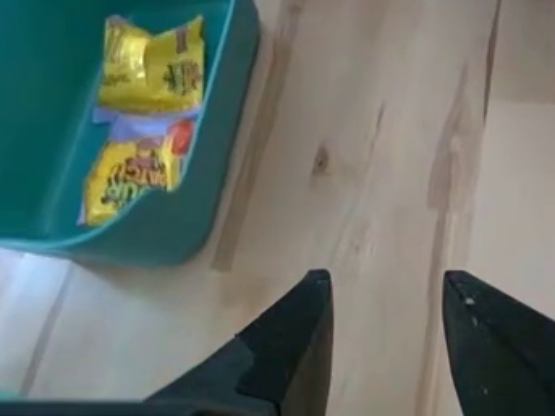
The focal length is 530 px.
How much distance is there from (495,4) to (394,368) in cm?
20.5

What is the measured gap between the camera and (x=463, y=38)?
0.279 m

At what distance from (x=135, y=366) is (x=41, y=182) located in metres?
0.134

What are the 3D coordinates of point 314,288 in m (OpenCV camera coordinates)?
(0.007, 0.015, 0.095)

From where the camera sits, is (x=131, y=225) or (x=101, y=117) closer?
(x=131, y=225)

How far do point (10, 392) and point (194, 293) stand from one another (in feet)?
0.390

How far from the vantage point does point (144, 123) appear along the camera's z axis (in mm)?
322

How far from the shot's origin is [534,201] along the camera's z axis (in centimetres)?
23.3

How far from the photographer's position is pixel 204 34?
0.338 m

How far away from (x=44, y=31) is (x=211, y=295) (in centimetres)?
19.9

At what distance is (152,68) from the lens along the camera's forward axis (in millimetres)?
322

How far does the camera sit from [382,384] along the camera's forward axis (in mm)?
231

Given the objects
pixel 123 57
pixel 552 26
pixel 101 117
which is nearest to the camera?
pixel 552 26

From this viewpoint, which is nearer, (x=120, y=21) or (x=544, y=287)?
(x=544, y=287)

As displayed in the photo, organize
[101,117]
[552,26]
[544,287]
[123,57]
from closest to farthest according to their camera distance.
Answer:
1. [544,287]
2. [552,26]
3. [123,57]
4. [101,117]

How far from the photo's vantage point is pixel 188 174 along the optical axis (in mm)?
253

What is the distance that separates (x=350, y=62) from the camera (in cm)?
30.2

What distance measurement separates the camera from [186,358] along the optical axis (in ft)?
0.897

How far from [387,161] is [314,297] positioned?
0.190 metres

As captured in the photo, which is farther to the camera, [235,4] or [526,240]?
[235,4]

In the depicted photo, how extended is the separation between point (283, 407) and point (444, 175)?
0.704 ft

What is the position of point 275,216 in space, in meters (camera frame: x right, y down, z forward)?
(0.000, 0.004, 0.284)

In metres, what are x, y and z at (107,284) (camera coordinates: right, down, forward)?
(-0.094, 0.043, 0.309)
